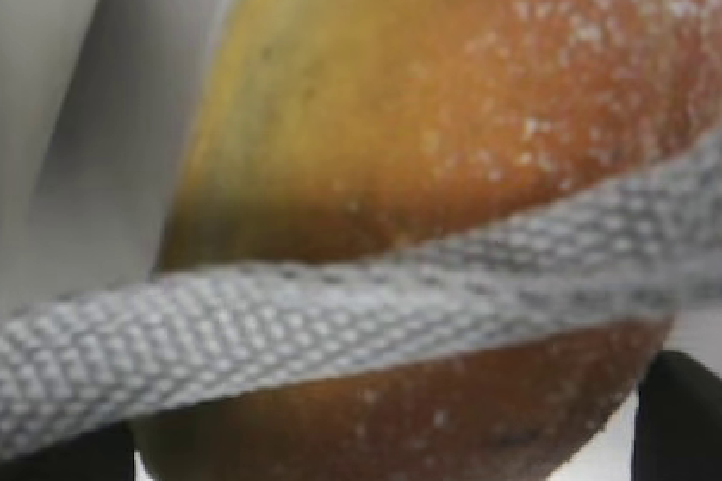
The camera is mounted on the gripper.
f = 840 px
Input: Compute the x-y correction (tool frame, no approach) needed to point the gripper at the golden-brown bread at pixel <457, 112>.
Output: Right: 0.3 in, up: 2.0 in
